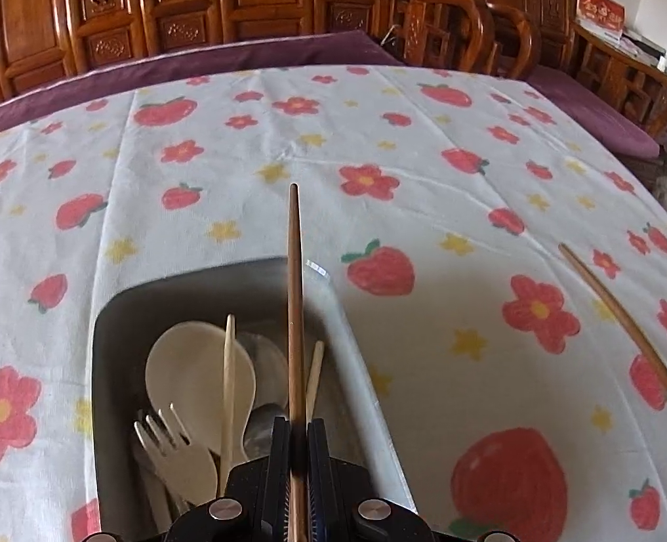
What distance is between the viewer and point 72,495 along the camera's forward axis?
0.517 feet

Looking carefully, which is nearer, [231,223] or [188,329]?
[188,329]

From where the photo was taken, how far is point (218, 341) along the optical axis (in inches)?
7.64

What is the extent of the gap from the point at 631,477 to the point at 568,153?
1.398 ft

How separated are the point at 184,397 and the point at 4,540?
0.147 meters

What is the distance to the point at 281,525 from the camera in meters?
0.070

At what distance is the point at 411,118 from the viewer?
1.510 feet

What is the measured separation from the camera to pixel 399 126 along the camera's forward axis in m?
0.440

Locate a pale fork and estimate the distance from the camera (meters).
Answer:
[169,442], 0.150 meters

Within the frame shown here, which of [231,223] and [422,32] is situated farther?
[422,32]

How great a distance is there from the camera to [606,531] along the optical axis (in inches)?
6.49

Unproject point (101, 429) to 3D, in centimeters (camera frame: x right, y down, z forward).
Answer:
(-10.0, 6.6, 14.3)

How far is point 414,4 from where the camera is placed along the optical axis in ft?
2.754

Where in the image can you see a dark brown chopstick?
[297,344]

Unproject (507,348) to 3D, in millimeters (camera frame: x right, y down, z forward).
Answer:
(118, 48, 249)

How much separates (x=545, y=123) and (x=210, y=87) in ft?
1.595

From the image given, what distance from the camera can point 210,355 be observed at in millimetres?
189

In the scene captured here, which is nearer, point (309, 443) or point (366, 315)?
point (309, 443)

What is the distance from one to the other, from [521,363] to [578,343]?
60 mm
